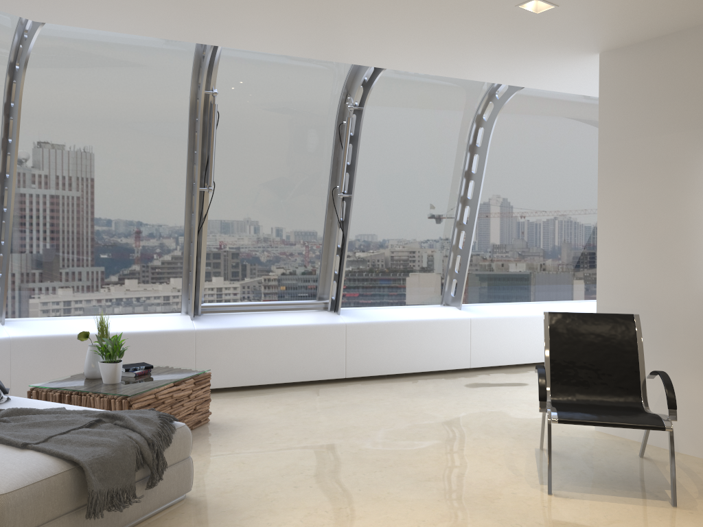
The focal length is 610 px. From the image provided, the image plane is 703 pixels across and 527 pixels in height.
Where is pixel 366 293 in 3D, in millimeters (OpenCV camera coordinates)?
(177, 342, 6969)

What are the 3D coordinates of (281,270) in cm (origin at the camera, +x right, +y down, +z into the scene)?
(-74, 8, 649)

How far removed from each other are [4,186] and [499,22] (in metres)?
4.25

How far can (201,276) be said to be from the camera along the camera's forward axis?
234 inches

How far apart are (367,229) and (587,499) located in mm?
3917

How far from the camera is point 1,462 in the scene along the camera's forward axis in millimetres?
2631

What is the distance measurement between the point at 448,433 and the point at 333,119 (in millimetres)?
3307

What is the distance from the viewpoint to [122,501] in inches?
110

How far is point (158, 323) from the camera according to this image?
19.0 feet

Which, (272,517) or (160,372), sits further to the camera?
(160,372)

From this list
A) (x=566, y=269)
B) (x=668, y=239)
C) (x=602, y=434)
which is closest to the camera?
(x=668, y=239)

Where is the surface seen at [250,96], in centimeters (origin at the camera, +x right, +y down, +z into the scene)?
(-96, -159, 580)

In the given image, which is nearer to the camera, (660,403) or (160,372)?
(660,403)

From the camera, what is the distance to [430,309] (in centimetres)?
705

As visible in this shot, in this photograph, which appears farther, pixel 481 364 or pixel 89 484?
pixel 481 364

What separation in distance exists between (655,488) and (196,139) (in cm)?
458

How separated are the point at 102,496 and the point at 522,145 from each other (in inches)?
234

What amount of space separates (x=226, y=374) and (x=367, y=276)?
1955 mm

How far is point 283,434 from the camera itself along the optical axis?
15.0ft

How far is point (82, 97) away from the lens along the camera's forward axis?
531 cm

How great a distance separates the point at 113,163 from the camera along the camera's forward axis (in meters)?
5.56

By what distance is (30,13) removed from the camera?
3936 millimetres

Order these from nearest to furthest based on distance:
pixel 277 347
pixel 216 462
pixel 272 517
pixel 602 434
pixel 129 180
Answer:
pixel 272 517
pixel 216 462
pixel 602 434
pixel 129 180
pixel 277 347
